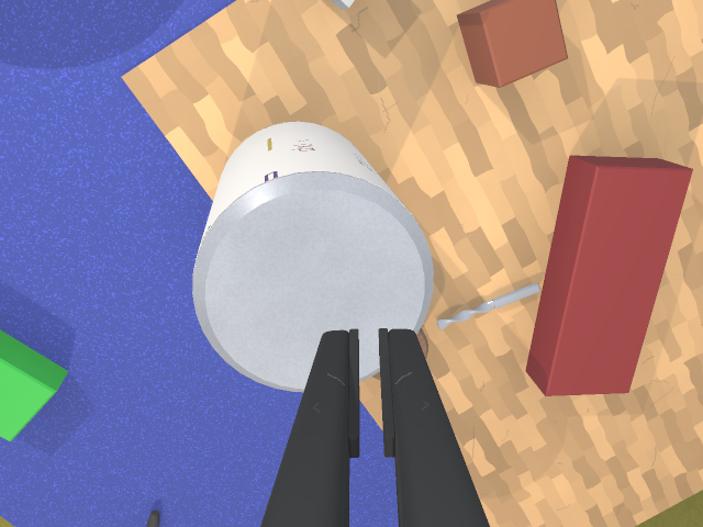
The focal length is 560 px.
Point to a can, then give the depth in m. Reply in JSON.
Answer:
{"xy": [305, 256], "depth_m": 0.162}

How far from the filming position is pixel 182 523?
1.096ft

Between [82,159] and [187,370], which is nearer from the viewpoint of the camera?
[82,159]

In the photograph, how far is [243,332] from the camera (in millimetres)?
169

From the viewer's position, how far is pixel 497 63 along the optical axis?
228 mm

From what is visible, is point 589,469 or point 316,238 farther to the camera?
point 589,469

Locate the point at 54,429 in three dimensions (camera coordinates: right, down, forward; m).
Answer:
(-0.158, 0.089, 0.298)

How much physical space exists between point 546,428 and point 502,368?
5.8 cm

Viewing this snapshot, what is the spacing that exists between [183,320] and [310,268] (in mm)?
144

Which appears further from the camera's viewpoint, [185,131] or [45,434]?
[45,434]

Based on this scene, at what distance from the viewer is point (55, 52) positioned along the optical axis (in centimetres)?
23.2

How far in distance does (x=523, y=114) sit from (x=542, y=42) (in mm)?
46

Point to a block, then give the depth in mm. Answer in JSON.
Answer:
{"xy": [604, 272], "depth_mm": 278}

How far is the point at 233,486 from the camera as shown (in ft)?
1.081

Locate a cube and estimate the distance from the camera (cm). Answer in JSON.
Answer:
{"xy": [512, 40], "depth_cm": 22.5}

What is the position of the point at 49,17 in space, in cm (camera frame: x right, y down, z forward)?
(-12.2, -10.0, 22.7)

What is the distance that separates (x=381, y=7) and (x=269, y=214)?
135 mm

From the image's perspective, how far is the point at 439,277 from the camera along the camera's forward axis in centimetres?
29.6

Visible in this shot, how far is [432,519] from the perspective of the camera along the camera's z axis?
2.47 inches

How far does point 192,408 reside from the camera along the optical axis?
305mm
